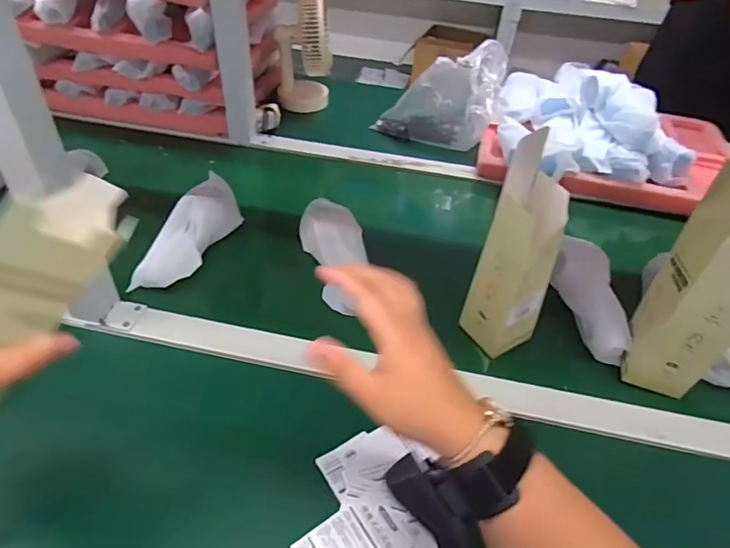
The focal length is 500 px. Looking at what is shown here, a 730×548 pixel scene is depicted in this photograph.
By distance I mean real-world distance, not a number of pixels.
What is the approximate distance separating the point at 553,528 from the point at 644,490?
1.358 ft

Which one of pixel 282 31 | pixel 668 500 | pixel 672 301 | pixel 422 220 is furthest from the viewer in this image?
pixel 422 220

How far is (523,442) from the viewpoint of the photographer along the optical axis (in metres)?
0.32

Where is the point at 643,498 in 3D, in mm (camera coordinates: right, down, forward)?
(345, 278, 623)

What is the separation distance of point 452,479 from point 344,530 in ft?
0.44

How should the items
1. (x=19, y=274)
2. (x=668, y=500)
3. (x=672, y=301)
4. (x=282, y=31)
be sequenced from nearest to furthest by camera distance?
(x=19, y=274)
(x=672, y=301)
(x=668, y=500)
(x=282, y=31)

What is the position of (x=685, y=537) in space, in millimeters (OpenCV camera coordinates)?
(360, 296, 565)

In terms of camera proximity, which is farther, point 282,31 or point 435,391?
point 282,31

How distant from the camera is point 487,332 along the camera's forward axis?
21.69 inches

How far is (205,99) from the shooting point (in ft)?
2.88

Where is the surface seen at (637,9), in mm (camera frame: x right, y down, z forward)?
(1238, -1201, 2289)

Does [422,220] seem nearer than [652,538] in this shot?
No

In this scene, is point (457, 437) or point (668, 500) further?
point (668, 500)

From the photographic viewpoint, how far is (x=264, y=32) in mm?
981

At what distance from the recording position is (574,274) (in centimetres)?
60.6

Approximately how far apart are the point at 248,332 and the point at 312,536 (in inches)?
10.46

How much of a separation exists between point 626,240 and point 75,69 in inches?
40.13

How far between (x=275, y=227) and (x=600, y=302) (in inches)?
27.21

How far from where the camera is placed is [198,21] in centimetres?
77.6

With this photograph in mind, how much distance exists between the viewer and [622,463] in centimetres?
66.0

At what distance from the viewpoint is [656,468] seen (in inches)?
24.17

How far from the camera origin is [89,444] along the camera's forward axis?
527 millimetres

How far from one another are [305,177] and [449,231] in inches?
13.48
